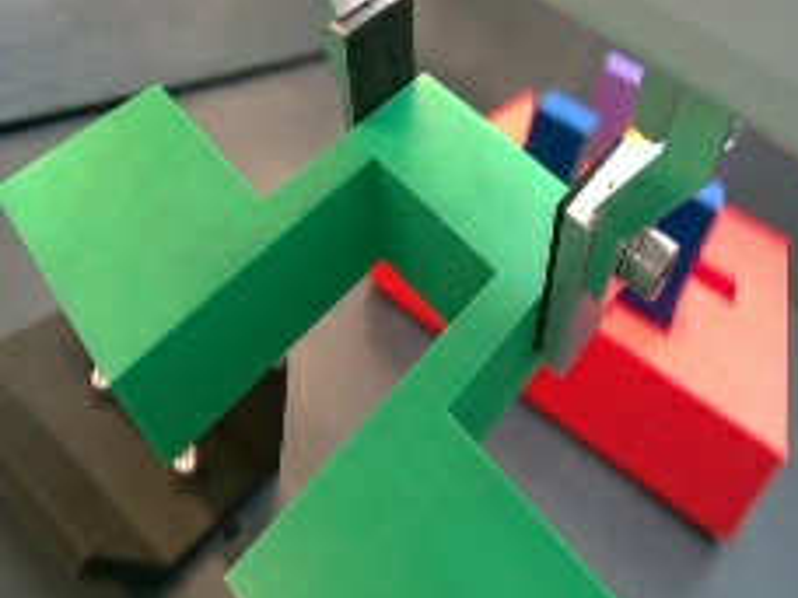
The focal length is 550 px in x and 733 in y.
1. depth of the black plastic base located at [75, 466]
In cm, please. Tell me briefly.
About 20.7 cm from the camera.
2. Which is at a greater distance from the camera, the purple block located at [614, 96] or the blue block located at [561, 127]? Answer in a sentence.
The purple block sits farther back.
